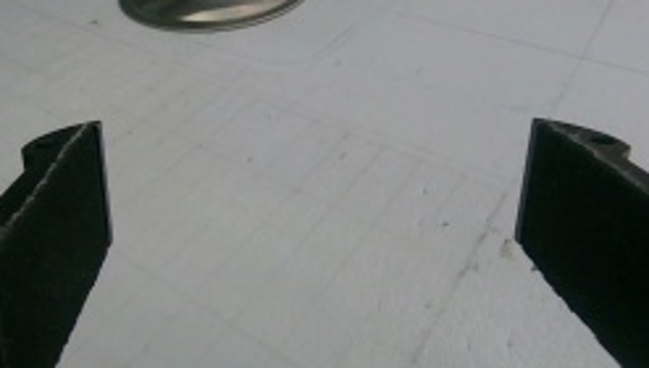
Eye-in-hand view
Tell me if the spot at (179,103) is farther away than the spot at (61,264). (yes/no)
Yes
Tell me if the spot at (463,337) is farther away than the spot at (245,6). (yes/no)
No
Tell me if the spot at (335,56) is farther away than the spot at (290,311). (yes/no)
Yes
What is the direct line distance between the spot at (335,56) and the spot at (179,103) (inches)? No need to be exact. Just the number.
4
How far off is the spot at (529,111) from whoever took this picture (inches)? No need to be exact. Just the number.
12
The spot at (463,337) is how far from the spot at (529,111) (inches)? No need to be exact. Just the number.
6
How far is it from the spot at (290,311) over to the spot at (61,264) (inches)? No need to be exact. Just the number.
6
